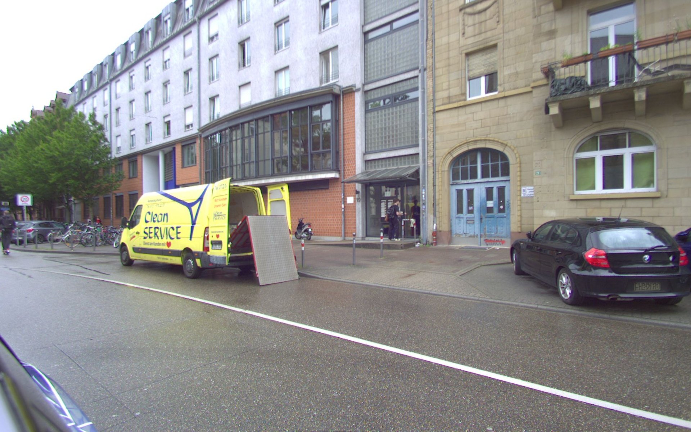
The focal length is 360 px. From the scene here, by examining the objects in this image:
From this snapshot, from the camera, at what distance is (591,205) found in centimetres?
1092

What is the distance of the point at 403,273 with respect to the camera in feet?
30.3

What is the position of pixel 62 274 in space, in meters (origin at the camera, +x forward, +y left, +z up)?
(10.34, 8.00, -1.67)

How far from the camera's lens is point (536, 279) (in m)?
8.15

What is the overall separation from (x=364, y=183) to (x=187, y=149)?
713 inches

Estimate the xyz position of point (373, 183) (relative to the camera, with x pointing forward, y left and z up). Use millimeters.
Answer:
(16886, -1577, 1422)

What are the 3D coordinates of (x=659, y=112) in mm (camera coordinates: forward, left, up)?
(9911, -8805, 2740)

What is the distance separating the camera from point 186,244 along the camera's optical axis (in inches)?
373

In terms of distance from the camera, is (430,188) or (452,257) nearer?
(452,257)

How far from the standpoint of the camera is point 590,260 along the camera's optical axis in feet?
18.7

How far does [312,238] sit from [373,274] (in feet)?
32.8

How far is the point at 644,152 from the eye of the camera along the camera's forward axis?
1055 centimetres

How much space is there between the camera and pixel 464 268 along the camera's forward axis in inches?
381

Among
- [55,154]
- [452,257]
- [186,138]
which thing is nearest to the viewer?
[452,257]

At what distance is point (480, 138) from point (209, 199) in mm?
9828

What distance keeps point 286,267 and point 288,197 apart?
1955 millimetres

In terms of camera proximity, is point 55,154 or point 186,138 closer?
point 186,138

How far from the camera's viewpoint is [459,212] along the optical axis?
46.7 feet

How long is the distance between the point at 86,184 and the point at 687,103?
124 feet

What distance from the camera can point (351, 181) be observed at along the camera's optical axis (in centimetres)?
1616

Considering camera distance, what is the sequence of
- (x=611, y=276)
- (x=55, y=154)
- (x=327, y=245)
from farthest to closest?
(x=55, y=154) > (x=327, y=245) > (x=611, y=276)

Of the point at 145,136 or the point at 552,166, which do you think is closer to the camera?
the point at 552,166

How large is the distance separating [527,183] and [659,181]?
11.2 feet
